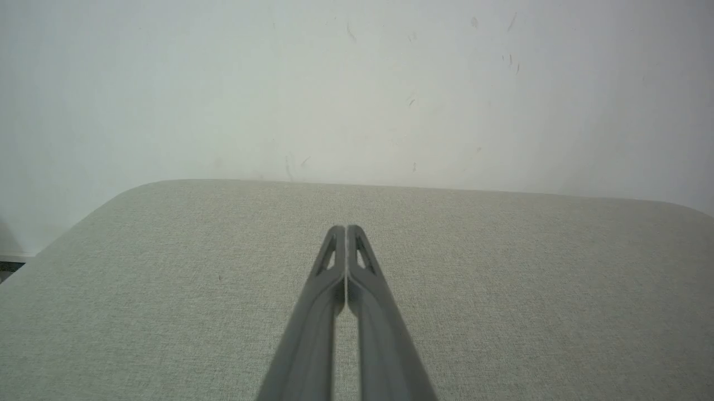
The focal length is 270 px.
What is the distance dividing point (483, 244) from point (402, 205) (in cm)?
12.5

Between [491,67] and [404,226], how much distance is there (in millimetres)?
353

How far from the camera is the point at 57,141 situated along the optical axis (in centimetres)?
54.1

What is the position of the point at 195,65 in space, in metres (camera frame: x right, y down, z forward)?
(-0.283, -0.264, 0.472)

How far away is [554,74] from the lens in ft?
1.57

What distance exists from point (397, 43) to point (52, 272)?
22.03 inches

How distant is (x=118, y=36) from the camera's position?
443mm

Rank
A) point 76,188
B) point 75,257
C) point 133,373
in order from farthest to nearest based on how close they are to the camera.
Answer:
point 76,188, point 75,257, point 133,373

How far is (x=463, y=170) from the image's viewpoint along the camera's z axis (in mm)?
584

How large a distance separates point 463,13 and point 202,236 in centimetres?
51.3

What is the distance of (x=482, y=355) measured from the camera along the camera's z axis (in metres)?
0.21

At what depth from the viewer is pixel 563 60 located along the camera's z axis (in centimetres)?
46.7

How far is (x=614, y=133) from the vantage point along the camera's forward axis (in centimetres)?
53.8

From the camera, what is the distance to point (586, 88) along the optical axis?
0.49 metres

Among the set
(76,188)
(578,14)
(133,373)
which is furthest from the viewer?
(76,188)

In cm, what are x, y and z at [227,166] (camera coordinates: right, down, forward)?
(-27.3, -10.1, 57.9)

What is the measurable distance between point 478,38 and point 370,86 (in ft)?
0.65

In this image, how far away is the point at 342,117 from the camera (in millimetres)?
524

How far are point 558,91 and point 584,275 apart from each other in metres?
0.39

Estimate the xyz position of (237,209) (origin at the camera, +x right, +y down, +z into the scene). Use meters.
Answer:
(-0.162, -0.007, 0.376)

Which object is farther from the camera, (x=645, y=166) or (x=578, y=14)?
(x=645, y=166)

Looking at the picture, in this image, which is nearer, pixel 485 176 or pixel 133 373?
pixel 133 373

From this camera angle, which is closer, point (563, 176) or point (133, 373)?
point (133, 373)
